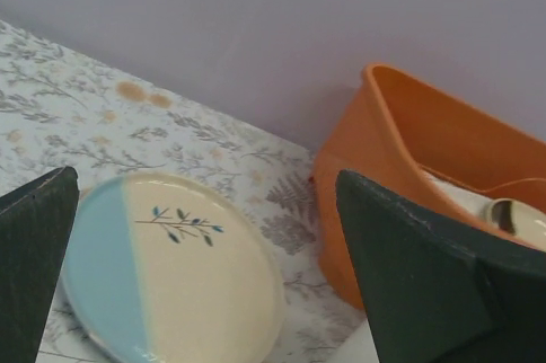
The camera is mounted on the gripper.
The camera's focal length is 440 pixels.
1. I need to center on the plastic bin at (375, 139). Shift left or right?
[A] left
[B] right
[B] right
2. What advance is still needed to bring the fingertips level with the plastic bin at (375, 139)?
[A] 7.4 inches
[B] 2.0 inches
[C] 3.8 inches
[A] 7.4 inches
